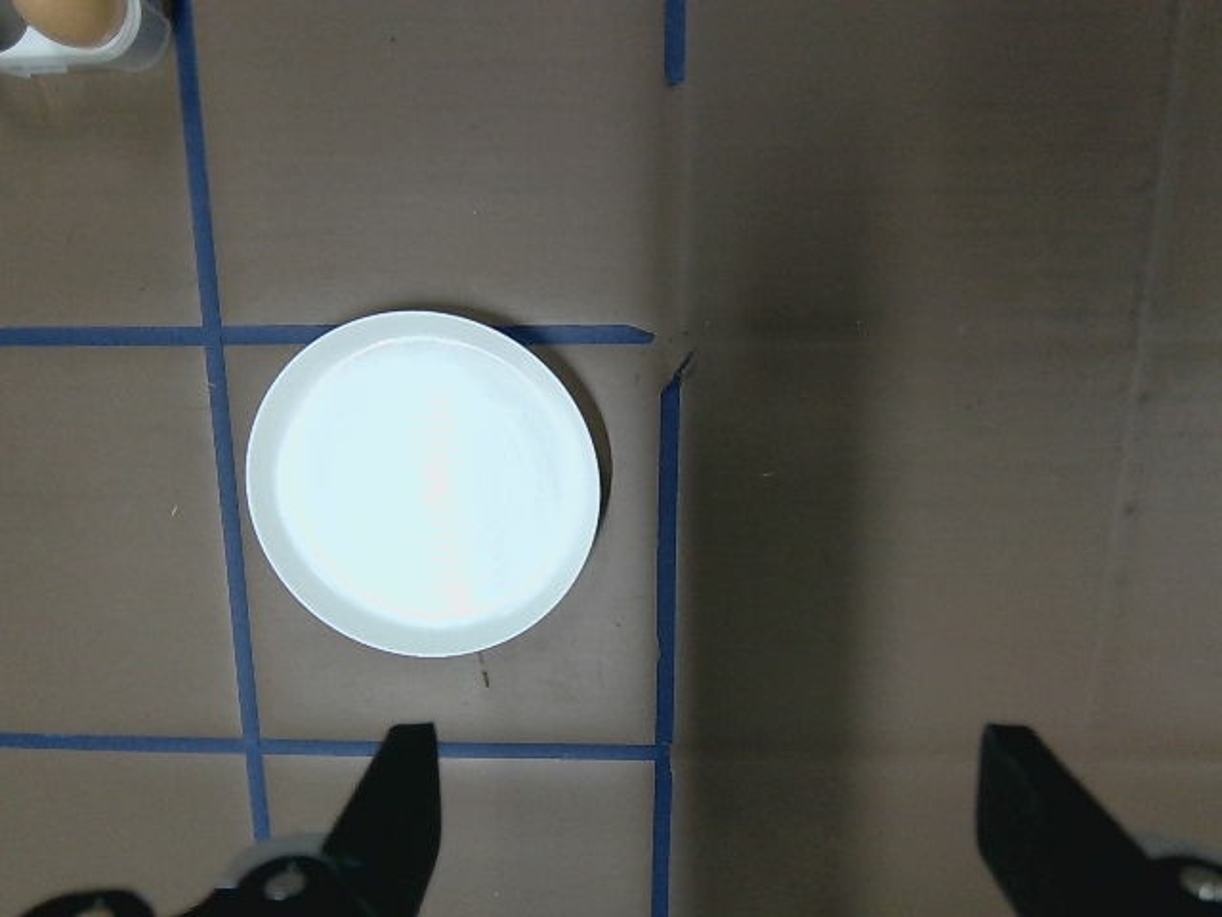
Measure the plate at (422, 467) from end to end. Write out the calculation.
Actual size ≈ 18.2 cm
Edge pixels: (247, 484), (598, 484)
Size in the image = 598 - 247 = 351 px
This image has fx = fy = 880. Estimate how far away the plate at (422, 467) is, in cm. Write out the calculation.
Distance from the camera = focal length * actual size / size in the image = 880 * 18.2 / 351 = 45.6 cm
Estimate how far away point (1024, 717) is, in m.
0.484
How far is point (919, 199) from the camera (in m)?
0.428
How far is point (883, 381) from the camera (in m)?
0.447
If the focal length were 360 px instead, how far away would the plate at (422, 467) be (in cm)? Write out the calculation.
Distance from the camera = focal length * actual size / size in the image = 360 * 18.2 / 351 = 18.7 cm
